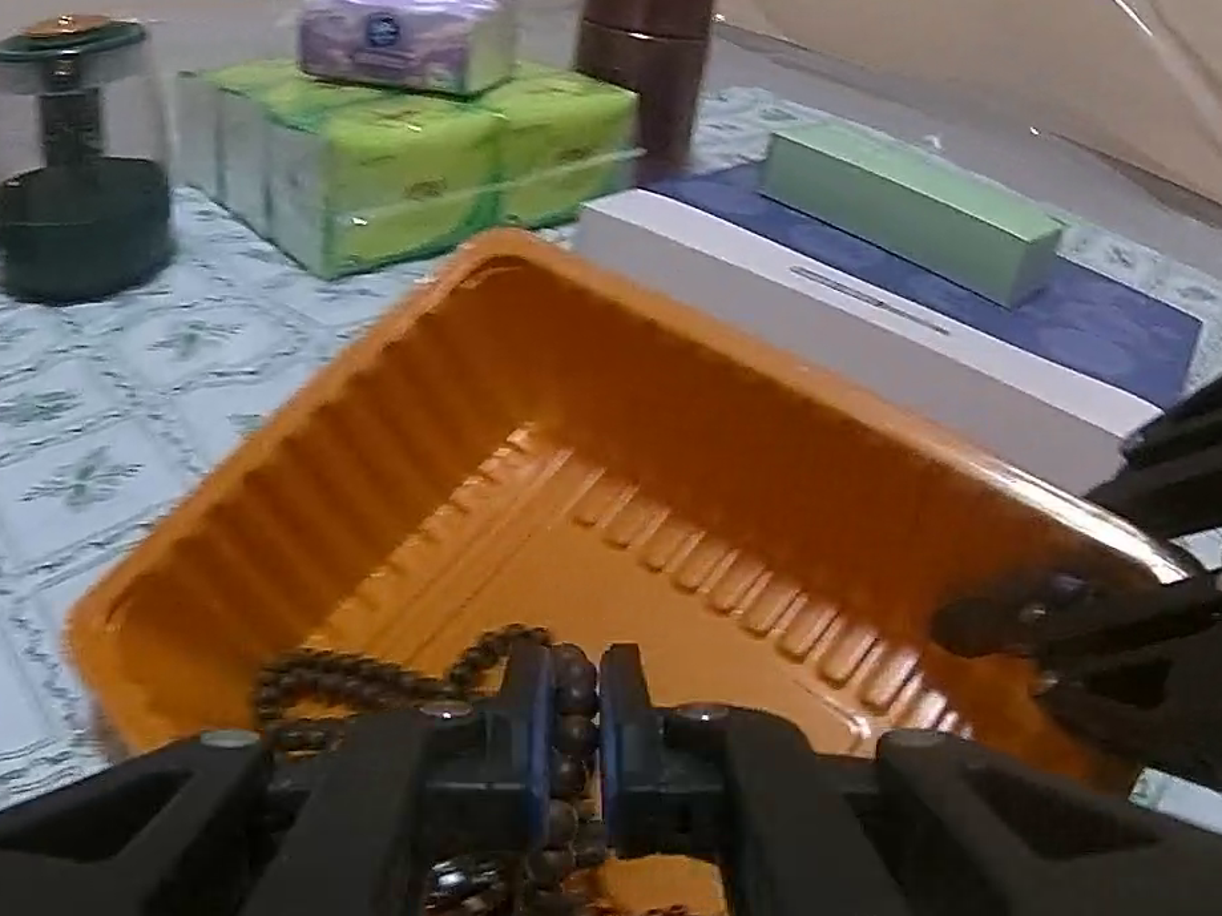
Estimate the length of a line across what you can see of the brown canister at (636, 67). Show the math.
Actual size: about 10.4 cm
Endpoints: (575, 57), (701, 79)
Size in the image = sqrt((701 - 575)^2 + (79 - 57)^2) = 128 px
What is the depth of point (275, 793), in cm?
8.7
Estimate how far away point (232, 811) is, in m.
0.080
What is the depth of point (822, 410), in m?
0.271
